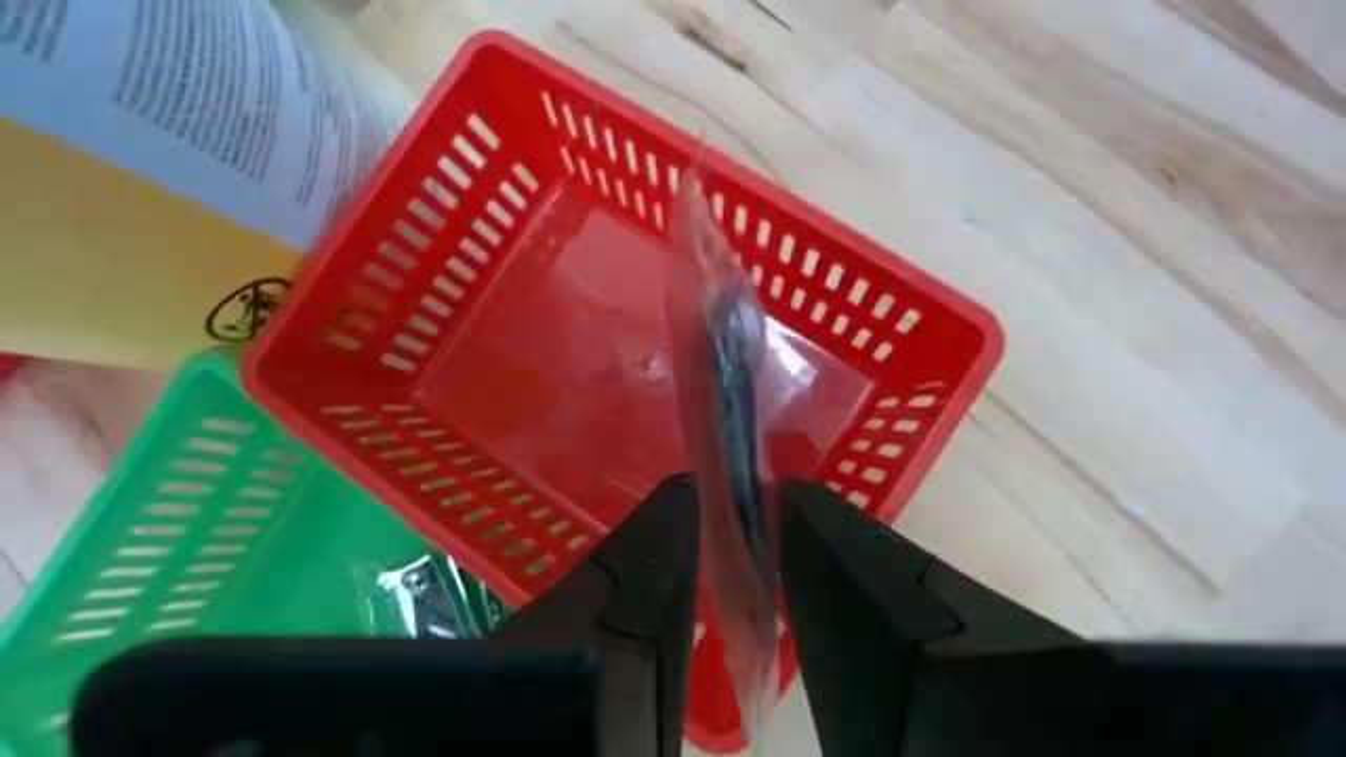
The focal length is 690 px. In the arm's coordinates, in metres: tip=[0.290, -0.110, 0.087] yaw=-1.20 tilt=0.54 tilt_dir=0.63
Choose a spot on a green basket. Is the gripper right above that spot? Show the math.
Green basket: pixel (232, 543)
Spot straight below the gripper: (759, 493)
Error right in the picture: about -0.165 m
Error up in the picture: about -0.017 m
Picture right, in the arm's axes = (cos(yaw), sin(yaw)) = (cos(-1.20), sin(-1.20)) = (0.362, -0.932)
Picture up, in the arm's axes = (-sin(yaw), cos(yaw)) = (0.932, 0.362)
Move = error right * picture right + error up * picture up = -0.165 * (0.362, -0.932) + (-0.017) * (0.932, 0.362) = (-0.076, 0.148) m
Target = tip + move = (0.290, -0.110) + (-0.076, 0.148) = (0.214, 0.038) m
Length of the move = sqrt((-0.076)^2 + 0.148^2) = 0.166 m
Lined up (within 0.02 m)? 0.166 >= 0.02, so no
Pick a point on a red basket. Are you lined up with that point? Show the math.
Red basket: pixel (455, 360)
Spot straight below the gripper: (759, 493)
Error right in the picture: about -0.098 m
Error up in the picture: about 0.043 m
Picture right, in the arm's axes = (cos(yaw), sin(yaw)) = (cos(-1.20), sin(-1.20)) = (0.362, -0.932)
Picture up, in the arm's axes = (-sin(yaw), cos(yaw)) = (0.932, 0.362)
Move = error right * picture right + error up * picture up = -0.098 * (0.362, -0.932) + 0.043 * (0.932, 0.362) = (0.005, 0.107) m
Target = tip + move = (0.290, -0.110) + (0.005, 0.107) = (0.295, -0.003) m
Length of the move = sqrt(0.005^2 + 0.107^2) = 0.107 m
Lined up (within 0.02 m)? 0.107 >= 0.02, so no
